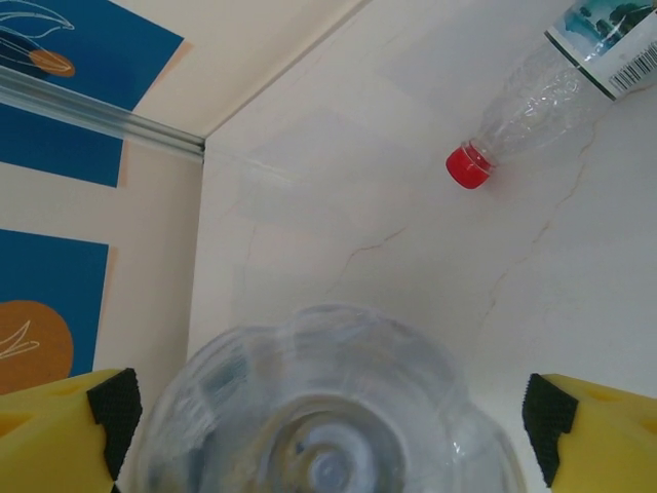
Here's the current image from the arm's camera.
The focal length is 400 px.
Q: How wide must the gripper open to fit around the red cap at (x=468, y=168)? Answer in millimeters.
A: It's about 31 mm across.
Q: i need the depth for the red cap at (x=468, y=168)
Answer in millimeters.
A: The depth is 287 mm.
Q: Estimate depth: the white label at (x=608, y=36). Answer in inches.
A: Somewhere near 8.2 in.
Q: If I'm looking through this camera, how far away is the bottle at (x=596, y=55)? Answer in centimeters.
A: It's 21.3 cm away.
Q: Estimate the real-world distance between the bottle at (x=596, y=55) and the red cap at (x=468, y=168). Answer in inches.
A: Straight line: 3.8 in.
